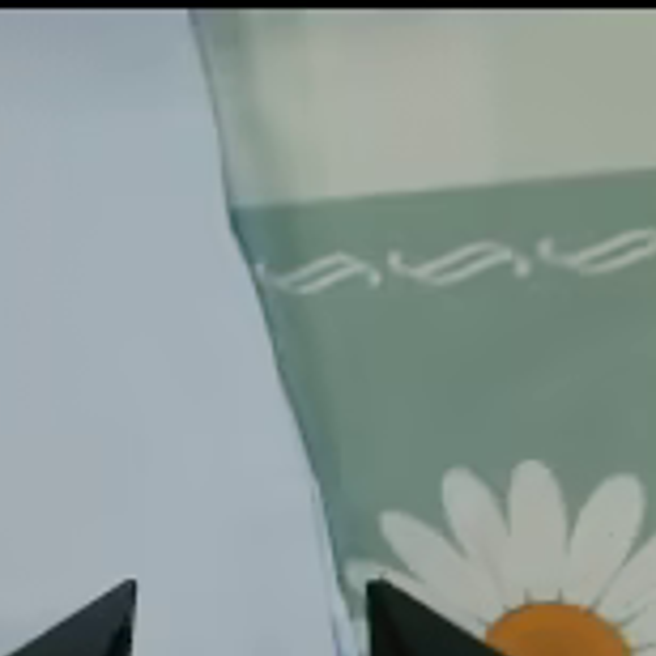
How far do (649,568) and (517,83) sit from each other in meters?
0.128

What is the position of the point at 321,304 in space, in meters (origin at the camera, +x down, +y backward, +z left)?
(-0.006, -0.263, 0.002)

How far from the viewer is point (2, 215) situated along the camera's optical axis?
0.915 ft

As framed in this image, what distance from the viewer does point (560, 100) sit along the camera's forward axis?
0.236 m

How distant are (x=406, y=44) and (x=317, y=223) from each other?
0.048m

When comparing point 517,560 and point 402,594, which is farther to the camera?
point 517,560

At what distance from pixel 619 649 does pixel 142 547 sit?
14.3 centimetres

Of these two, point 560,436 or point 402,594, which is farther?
point 560,436

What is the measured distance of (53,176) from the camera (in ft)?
0.893

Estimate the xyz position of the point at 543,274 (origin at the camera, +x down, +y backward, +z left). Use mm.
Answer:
(-13, -247, -52)

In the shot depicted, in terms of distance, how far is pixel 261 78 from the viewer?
0.251 metres

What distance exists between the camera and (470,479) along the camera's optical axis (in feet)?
0.870

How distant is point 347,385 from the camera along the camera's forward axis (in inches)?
10.50

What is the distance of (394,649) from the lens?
6.71 inches

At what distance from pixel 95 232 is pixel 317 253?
64 millimetres

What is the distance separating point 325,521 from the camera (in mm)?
280

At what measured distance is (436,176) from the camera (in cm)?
24.7

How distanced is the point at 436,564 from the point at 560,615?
36 millimetres

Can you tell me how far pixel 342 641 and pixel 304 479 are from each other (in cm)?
5.4

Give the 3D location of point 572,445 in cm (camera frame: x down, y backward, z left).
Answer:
(3.0, -25.5, -6.3)

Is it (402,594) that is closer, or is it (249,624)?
(402,594)
